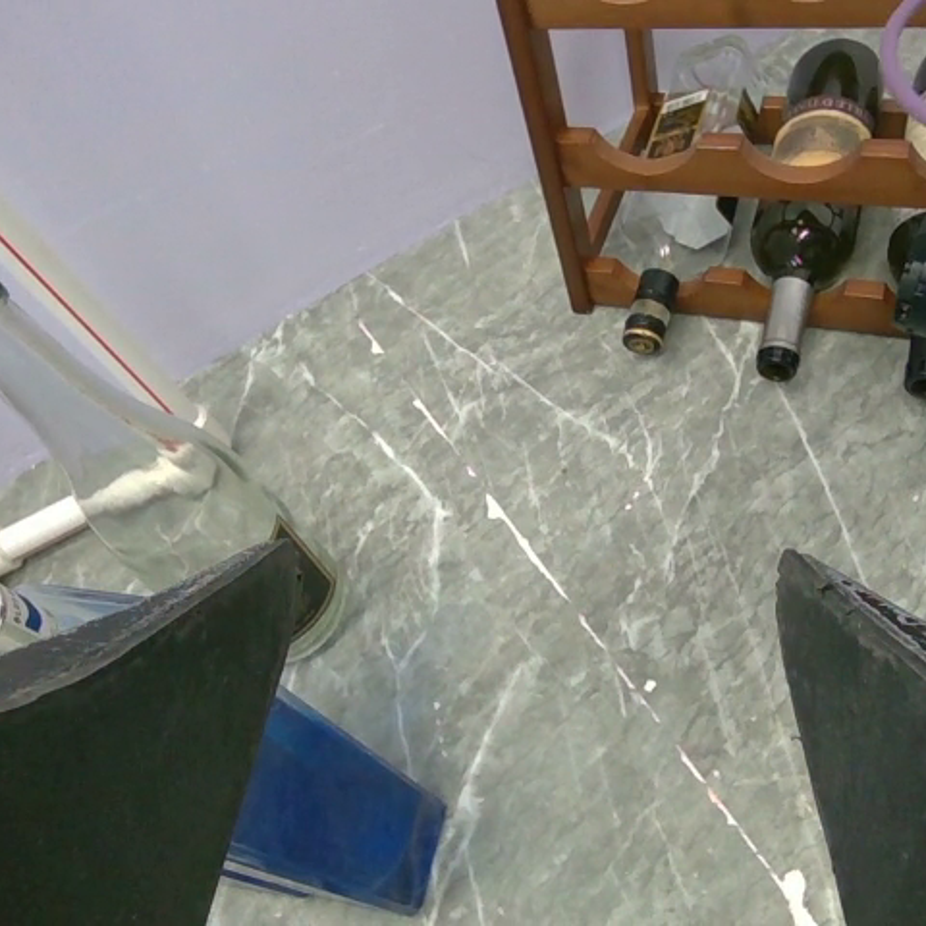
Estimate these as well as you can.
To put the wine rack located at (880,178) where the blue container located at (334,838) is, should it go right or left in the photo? Left
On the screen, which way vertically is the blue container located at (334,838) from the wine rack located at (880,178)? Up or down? Down
